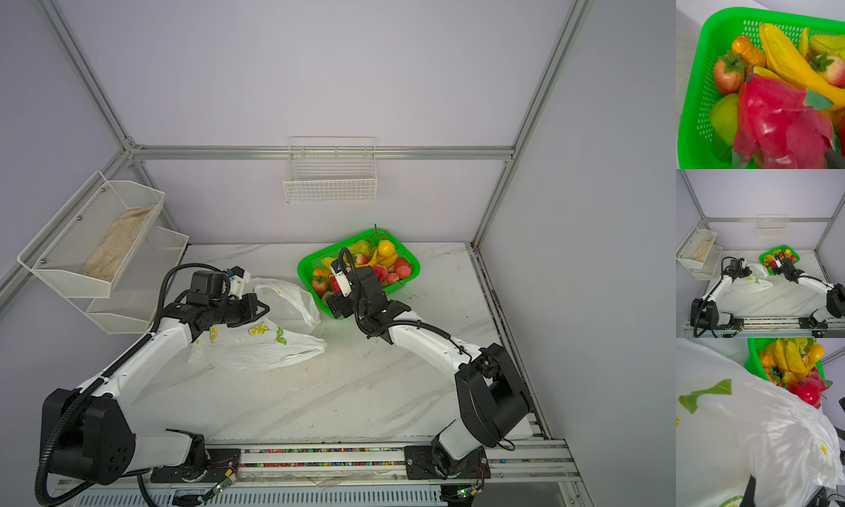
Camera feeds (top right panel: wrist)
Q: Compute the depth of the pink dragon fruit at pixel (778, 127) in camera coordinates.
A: 144 mm
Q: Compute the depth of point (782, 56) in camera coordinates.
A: 219 mm
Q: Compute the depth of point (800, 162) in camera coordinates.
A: 145 mm
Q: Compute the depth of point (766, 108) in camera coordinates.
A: 147 mm
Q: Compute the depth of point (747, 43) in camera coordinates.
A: 262 mm
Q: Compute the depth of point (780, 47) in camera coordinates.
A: 217 mm
